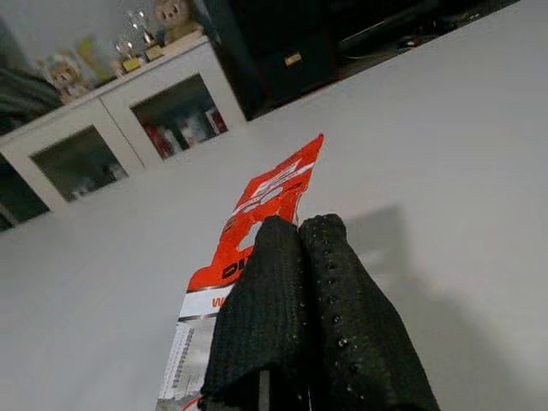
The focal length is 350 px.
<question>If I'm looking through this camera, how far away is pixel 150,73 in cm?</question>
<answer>98.3</answer>
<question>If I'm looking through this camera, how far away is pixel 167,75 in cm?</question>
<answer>99.0</answer>
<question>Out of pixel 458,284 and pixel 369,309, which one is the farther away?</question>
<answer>pixel 458,284</answer>
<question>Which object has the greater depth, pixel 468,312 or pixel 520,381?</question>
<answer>pixel 468,312</answer>
